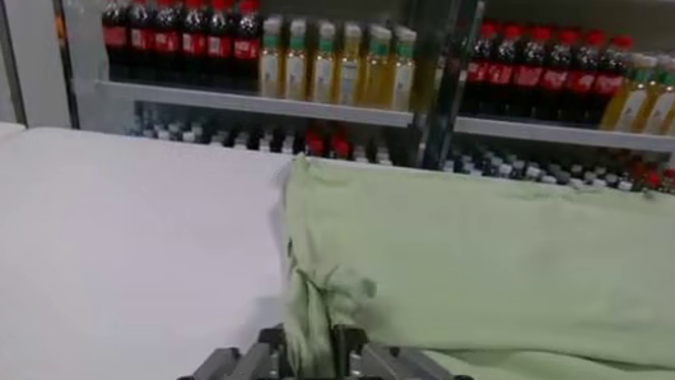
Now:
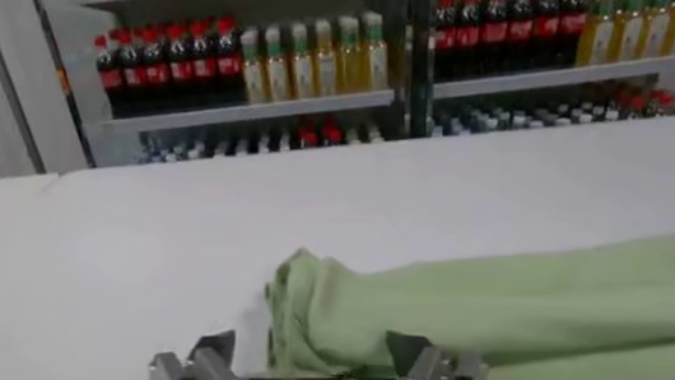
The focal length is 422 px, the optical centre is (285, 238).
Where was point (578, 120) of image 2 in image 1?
[591, 184]
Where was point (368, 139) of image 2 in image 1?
[376, 160]
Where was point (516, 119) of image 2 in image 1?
[530, 170]
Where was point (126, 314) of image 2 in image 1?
[54, 345]
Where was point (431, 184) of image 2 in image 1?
[474, 232]
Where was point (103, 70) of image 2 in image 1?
[108, 25]
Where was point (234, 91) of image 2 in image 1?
[247, 78]
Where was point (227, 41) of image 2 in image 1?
[248, 23]
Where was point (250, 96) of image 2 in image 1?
[262, 87]
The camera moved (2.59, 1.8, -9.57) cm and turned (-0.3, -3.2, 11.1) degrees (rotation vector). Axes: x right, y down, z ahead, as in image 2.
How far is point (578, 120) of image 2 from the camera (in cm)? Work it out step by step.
Same point in image 1: (591, 184)
Lens distortion: small
With the camera's turn undone = (591, 184) rotated by (0.3, 3.2, -11.1) degrees = (611, 117)
Disparity in x = 611 - 578 = 33 px
Pixels from centre = 611 - 285 = 326 px
Depth = (focal length × move right - pixels from centre × move ahead) / disparity = (422 × 2.59 - 326 × (-9.57)) / 33 = (1092.98 - (-3119.82)) / 33 = 4212.8 / 33 = 127.7 cm
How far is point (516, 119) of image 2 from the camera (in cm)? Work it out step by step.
Same point in image 1: (530, 170)
Lens distortion: small
With the camera's turn undone = (530, 170) rotated by (0.3, 3.2, -11.1) degrees = (544, 116)
Disparity in x = 544 - 516 = 28 px
Pixels from centre = 544 - 285 = 259 px
Depth = (focal length × move right - pixels from centre × move ahead) / disparity = (422 × 2.59 - 259 × (-9.57)) / 28 = (1092.98 - (-2478.63)) / 28 = 3571.61 / 28 = 127.6 cm
